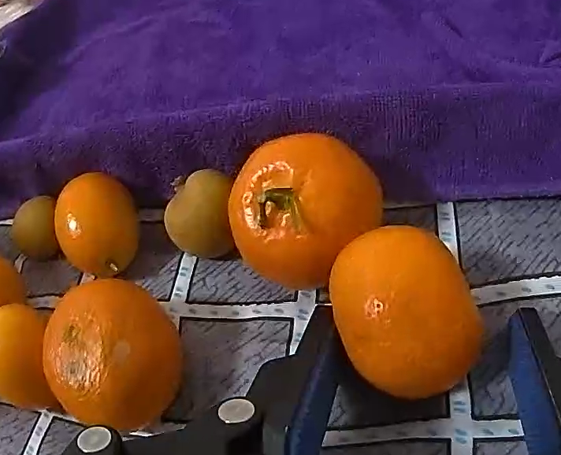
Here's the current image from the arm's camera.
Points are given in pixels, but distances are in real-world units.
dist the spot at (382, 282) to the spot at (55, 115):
22 cm
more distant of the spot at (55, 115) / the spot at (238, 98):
the spot at (55, 115)
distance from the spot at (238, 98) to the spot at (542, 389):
17 cm
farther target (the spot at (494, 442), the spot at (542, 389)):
the spot at (494, 442)
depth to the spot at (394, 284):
10 cm
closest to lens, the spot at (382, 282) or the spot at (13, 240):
the spot at (382, 282)
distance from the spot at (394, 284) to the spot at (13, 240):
17 cm
